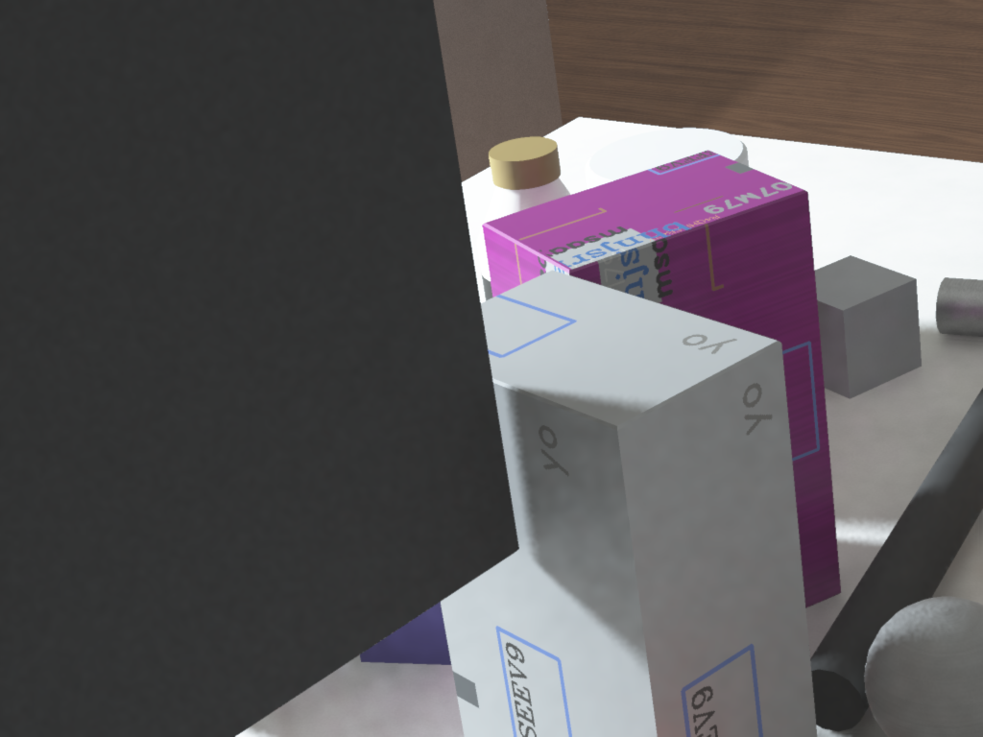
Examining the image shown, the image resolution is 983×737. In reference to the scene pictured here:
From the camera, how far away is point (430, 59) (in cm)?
55.7

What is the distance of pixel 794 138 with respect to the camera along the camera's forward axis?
322.8cm

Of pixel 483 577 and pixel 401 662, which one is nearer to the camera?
pixel 483 577

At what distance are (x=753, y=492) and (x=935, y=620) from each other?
0.311ft

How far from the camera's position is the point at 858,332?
920mm

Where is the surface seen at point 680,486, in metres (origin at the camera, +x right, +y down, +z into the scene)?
(0.054, 0.033, 0.590)

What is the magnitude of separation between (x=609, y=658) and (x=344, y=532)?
96 millimetres

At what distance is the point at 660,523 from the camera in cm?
58.8

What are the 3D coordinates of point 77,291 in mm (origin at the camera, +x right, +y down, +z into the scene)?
(-98, -18, 490)

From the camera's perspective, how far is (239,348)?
530 millimetres

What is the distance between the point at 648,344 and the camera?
61.3 centimetres

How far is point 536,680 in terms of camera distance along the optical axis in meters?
0.652

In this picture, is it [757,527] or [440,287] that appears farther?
[757,527]

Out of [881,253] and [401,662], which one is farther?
[881,253]

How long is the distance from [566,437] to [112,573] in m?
0.140

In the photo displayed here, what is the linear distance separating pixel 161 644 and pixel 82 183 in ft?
0.404

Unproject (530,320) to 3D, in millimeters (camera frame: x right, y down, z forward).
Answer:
(12, -15, 641)

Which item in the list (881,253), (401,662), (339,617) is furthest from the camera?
(881,253)

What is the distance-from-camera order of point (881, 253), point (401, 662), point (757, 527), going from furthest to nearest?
1. point (881, 253)
2. point (401, 662)
3. point (757, 527)

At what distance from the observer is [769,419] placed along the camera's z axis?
0.608 meters

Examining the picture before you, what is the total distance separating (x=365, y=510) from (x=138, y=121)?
13.6 centimetres

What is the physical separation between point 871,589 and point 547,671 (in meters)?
0.151

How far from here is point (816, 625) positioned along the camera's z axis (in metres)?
0.769
